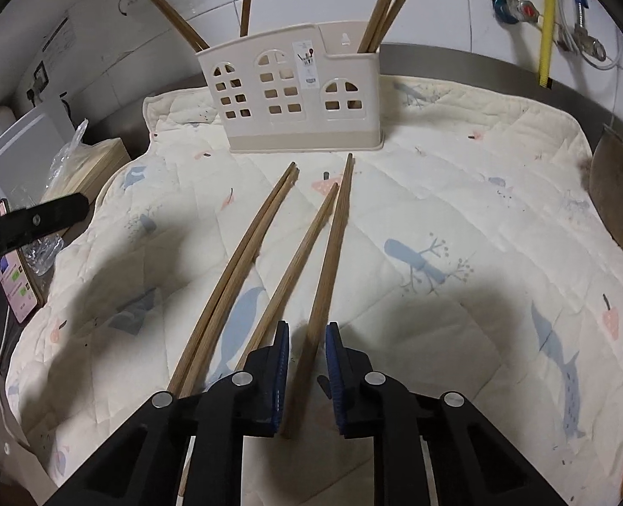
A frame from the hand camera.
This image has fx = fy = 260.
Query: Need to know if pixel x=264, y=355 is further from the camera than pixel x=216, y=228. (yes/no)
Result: no
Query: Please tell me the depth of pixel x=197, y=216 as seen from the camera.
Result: 22.8 cm
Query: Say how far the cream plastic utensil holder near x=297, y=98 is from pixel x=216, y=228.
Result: 15.2 cm
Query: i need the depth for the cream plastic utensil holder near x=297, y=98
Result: 23.3 cm
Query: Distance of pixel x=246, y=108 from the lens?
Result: 25.6 cm
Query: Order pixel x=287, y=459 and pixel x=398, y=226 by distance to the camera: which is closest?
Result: pixel x=287, y=459
